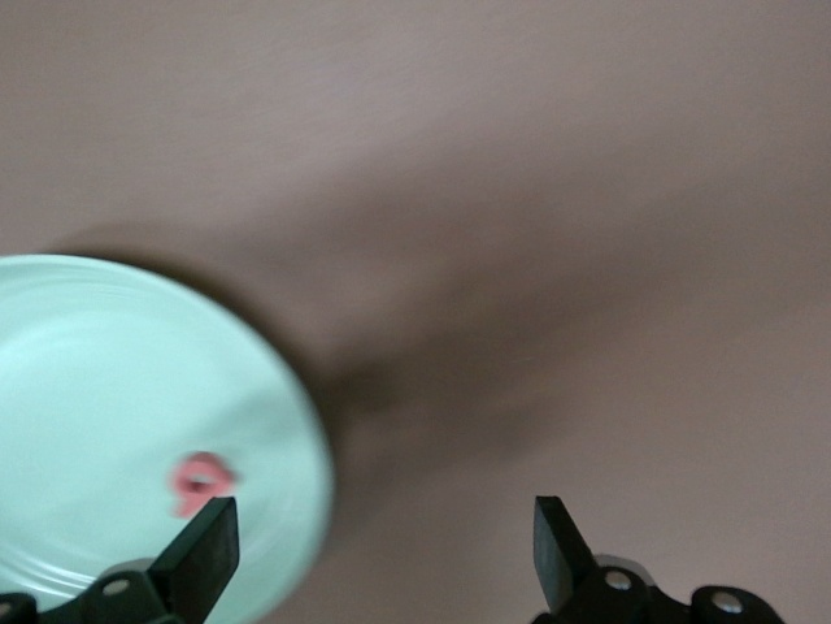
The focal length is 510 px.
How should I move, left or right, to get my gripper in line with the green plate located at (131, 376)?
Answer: Left
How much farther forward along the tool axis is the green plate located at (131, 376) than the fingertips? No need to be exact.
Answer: ~60 mm
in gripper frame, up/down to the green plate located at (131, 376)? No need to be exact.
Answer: 31 mm up
